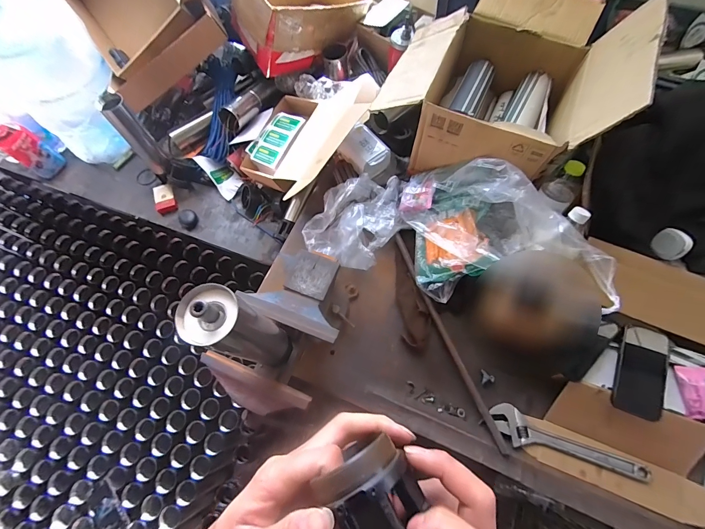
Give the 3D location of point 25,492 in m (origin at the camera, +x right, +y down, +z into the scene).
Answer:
(-1.042, 0.725, 1.055)

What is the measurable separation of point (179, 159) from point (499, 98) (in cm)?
96.4

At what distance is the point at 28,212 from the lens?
148.1 centimetres

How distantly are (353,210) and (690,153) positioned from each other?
0.66 metres

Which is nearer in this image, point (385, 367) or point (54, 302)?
point (385, 367)

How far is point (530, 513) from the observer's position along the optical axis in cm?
101.7

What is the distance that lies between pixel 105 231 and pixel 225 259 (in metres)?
0.57

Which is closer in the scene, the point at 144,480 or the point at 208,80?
the point at 144,480

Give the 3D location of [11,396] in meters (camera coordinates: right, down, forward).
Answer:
(-1.205, 0.465, 1.169)

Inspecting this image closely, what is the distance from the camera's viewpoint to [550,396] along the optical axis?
0.66 metres

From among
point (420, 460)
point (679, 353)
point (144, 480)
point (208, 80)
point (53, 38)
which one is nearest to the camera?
point (420, 460)

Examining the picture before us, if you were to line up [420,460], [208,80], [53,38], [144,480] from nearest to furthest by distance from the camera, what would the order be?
1. [420,460]
2. [53,38]
3. [144,480]
4. [208,80]

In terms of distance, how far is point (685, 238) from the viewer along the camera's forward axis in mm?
618

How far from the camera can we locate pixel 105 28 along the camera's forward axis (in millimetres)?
1110

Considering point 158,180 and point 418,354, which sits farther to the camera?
point 158,180

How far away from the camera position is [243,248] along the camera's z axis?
0.98 m

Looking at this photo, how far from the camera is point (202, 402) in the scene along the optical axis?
1.13m

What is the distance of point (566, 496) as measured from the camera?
0.62 m

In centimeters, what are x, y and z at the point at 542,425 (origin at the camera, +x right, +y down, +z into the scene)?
(38.4, 32.7, 67.0)

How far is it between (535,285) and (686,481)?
0.47 metres

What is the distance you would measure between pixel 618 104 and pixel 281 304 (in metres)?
0.64

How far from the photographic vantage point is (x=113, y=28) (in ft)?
3.60

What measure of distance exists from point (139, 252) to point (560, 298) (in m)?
1.49
